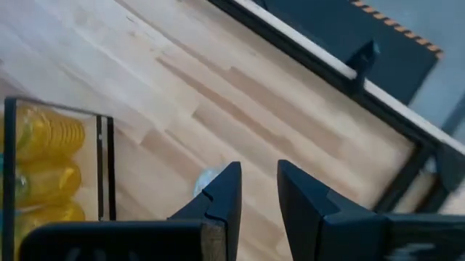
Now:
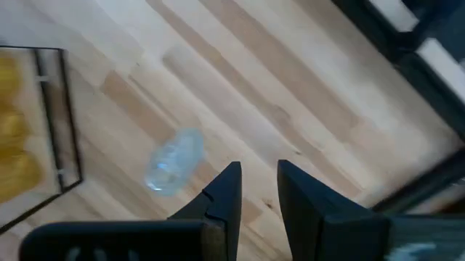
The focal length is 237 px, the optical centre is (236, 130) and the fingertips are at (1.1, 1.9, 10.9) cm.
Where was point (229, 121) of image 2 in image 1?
[248, 155]
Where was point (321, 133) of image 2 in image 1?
[317, 153]
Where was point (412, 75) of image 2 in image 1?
[367, 104]
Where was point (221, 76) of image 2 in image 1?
[238, 121]
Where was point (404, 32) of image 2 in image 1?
[352, 79]
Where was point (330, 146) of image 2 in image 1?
[326, 162]
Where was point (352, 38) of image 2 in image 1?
[319, 84]
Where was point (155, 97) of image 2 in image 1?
[187, 144]
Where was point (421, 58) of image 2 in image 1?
[370, 93]
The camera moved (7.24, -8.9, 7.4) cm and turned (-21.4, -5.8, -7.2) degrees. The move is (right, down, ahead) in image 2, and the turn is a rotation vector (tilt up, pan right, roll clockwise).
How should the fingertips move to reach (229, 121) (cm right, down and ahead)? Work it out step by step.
Same point in image 1: (248, 155)
Lens distortion: small
With the camera's turn undone = (248, 155) rotated by (21.4, 5.8, 7.2) degrees = (276, 68)
Parallax in y = 68 − 121 = -53 px
Pixels from centre = 68 − 130 = -62 px
Depth = (focal length × move down − pixels from centre × move ahead) ÷ parallax = (237 × (-8.9) − (-62) × 7.4) ÷ (-53) = (-2109.3 − (-458.8)) ÷ (-53) = -1650.5 ÷ (-53) = 31.1 cm
Right of the camera = (x − centre x) × depth ÷ focal length = (229 − 236) × 31.1 ÷ 237 = -0.9 cm
Down from the camera = (y − centre y) × depth ÷ focal length = (121 − 130) × 31.1 ÷ 237 = -1.2 cm
From the fingertips = (right, down, depth) − fingertips = (-0.9, -1.2, 31.1) − (1.1, 1.9, 10.9) = (-2.0, -3.1, 20.2) cm
Between the fingers? no
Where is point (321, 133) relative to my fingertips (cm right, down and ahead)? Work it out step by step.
Same point in image 1: (317, 153)
Lens distortion: small
With the camera's turn undone = (317, 153) rotated by (21.4, 5.8, 7.2) degrees = (350, 75)
Parallax in y = 75 − 133 = -58 px
Pixels from centre = 75 − 130 = -55 px
Depth = (focal length × move down − pixels from centre × move ahead) ÷ parallax = (237 × (-8.9) − (-55) × 7.4) ÷ (-58) = (-2109.3 − (-407)) ÷ (-58) = -1702.3 ÷ (-58) = 29.3 cm
Right of the camera = (x − centre x) × depth ÷ focal length = (321 − 236) × 29.3 ÷ 237 = 10.5 cm
Down from the camera = (y − centre y) × depth ÷ focal length = (133 − 130) × 29.3 ÷ 237 = 0.4 cm
From the fingertips = (right, down, depth) − fingertips = (10.5, 0.4, 29.3) − (1.1, 1.9, 10.9) = (9.4, -1.5, 18.4) cm
Between the fingers? no
